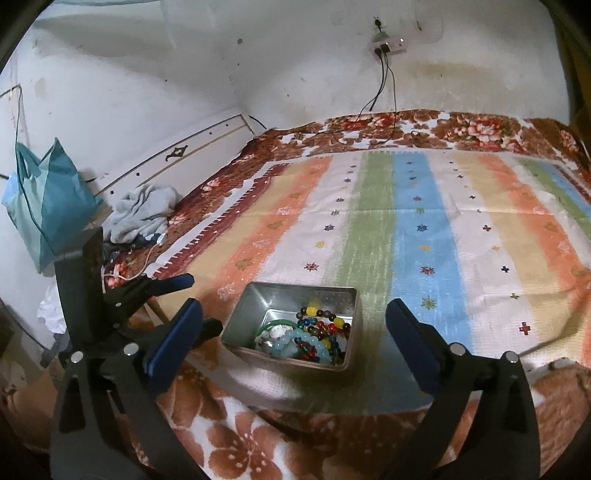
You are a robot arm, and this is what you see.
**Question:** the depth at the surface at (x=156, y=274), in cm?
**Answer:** 45.6 centimetres

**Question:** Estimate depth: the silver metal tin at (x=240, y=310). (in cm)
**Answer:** 27.1 centimetres

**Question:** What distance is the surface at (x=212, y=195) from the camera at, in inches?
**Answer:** 32.4 inches

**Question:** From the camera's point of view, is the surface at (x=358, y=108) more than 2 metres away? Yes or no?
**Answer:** No

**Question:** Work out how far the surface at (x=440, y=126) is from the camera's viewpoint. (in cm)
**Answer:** 78.2 centimetres

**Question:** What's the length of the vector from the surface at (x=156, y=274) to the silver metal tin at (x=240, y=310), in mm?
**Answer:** 317 millimetres

